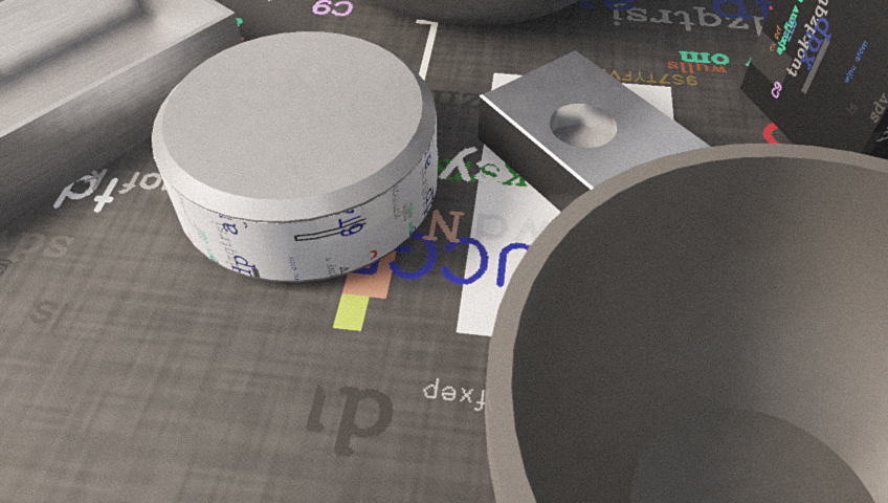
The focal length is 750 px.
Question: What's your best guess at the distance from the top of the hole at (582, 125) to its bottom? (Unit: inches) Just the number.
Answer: 0.4

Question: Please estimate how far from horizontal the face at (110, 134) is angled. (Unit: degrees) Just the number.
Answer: 90

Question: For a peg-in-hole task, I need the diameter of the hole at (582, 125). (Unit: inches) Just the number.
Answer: 0.8

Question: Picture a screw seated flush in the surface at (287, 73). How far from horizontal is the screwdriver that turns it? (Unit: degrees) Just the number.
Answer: 90

